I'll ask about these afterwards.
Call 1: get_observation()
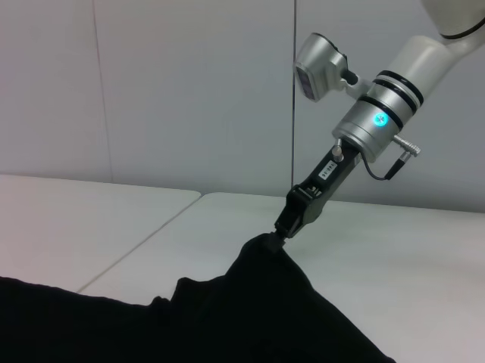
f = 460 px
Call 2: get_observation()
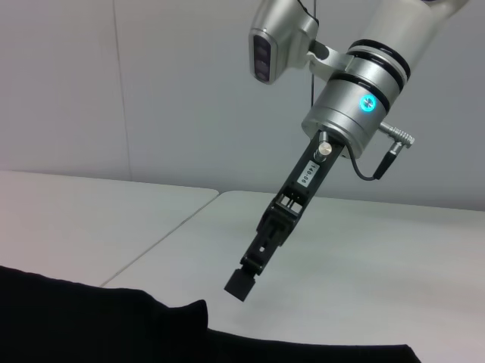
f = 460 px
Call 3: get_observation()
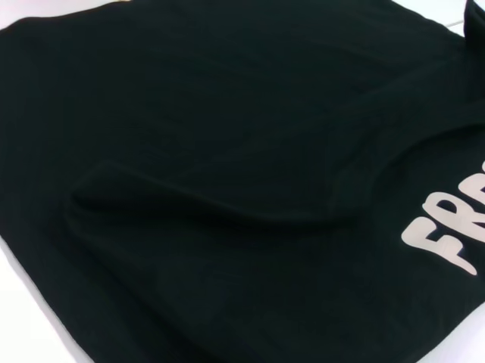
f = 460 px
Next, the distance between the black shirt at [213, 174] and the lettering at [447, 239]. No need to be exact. 16 centimeters
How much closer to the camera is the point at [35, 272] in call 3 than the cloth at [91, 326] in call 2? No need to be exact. 20 centimeters
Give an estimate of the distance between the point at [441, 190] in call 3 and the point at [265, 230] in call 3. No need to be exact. 14 centimeters
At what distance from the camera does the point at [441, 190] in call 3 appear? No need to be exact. 33 centimeters
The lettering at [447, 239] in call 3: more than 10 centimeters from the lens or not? yes
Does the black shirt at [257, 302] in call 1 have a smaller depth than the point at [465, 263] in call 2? yes
